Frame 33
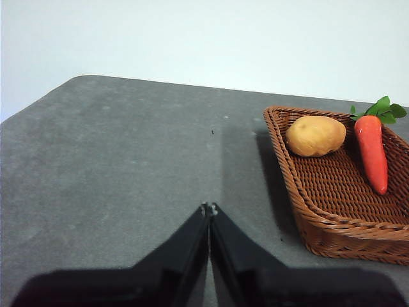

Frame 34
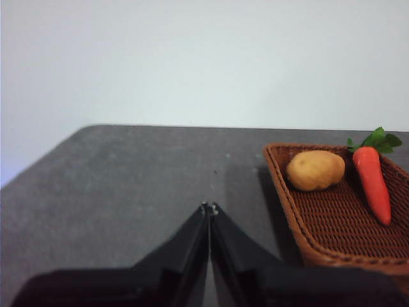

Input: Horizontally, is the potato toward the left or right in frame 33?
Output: right
